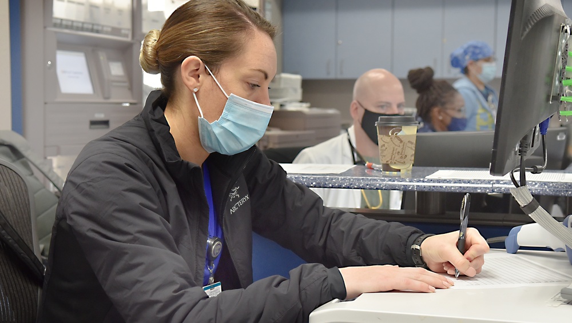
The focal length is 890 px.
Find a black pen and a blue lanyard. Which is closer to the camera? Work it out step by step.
Black pen: pixel (463, 226), depth ≈ 130.3 cm
Blue lanyard: pixel (211, 222), depth ≈ 146.2 cm
Comparison: 130.3 < 146.2
Answer: black pen
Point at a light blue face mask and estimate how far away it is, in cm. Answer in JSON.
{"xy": [234, 124], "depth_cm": 144.8}
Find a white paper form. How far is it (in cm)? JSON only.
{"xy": [315, 168], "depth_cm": 178.2}
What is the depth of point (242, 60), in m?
1.421
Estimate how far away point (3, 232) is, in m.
1.399
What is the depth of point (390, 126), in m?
1.636
